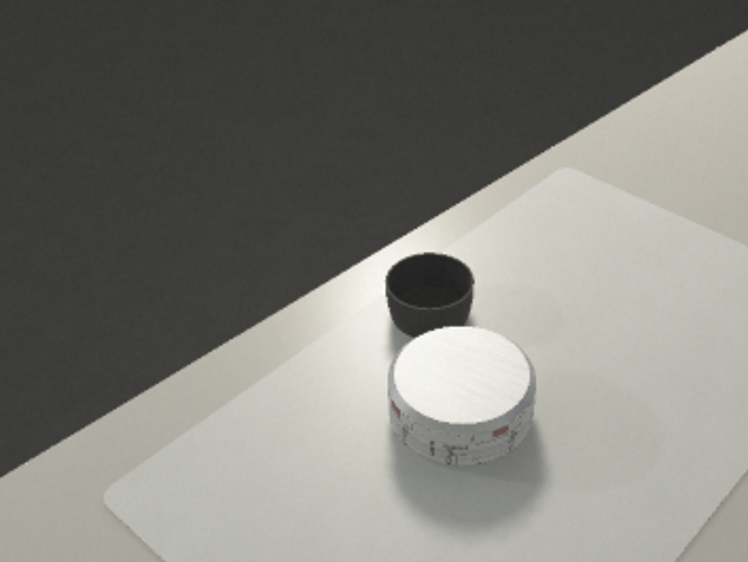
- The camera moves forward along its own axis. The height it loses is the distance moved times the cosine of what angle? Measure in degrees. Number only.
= 50
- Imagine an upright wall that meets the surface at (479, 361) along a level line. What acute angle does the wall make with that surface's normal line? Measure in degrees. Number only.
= 0
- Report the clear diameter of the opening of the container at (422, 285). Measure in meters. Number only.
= 0.054
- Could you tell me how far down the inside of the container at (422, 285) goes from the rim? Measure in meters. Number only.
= 0.026
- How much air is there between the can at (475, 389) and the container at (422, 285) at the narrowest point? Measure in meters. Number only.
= 0.020
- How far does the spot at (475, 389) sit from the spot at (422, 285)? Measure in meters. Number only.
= 0.134
